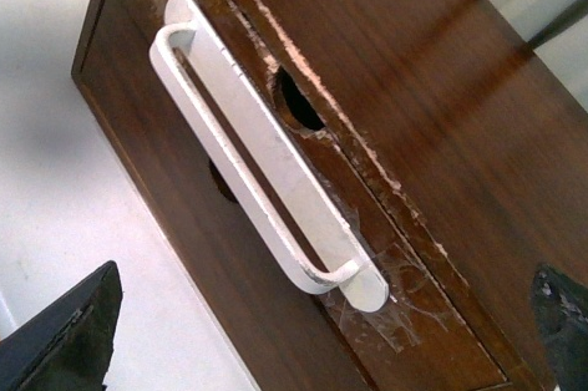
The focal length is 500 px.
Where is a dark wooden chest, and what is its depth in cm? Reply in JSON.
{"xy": [437, 84], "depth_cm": 30.4}
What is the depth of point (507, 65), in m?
0.383
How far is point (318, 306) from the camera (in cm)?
28.8
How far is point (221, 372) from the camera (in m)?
0.362
